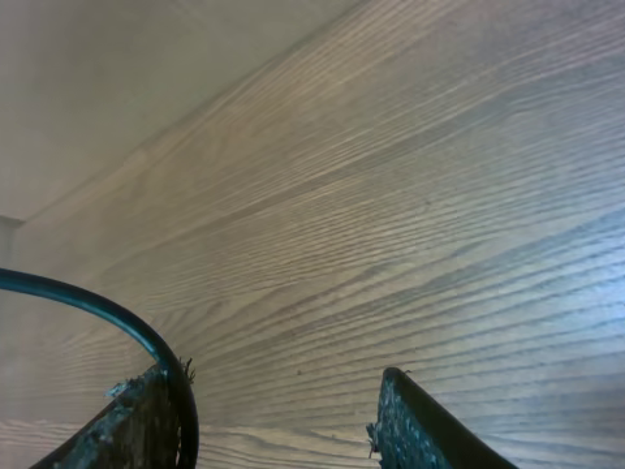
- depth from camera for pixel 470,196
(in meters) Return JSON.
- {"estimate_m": 0.303}
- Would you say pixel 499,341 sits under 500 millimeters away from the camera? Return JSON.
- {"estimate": true}
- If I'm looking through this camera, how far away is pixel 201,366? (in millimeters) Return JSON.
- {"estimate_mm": 428}
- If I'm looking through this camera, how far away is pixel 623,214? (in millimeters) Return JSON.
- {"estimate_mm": 250}
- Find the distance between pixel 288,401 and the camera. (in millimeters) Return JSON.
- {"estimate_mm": 355}
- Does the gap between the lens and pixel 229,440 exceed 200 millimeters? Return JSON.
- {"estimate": true}
